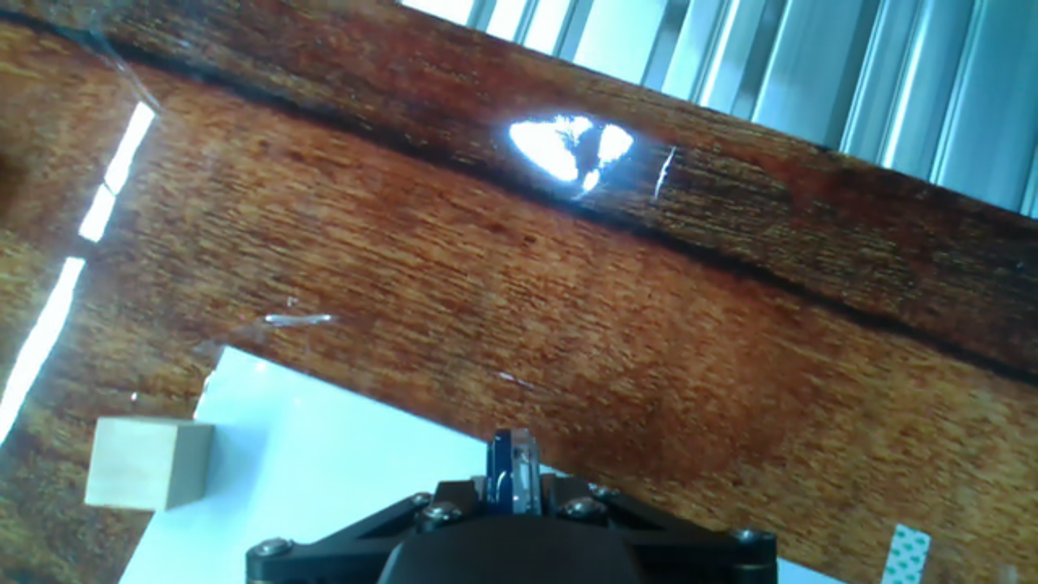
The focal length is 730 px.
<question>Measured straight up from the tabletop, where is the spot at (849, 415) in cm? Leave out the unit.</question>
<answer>0.0</answer>
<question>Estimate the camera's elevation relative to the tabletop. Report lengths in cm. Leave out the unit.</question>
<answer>29.3</answer>
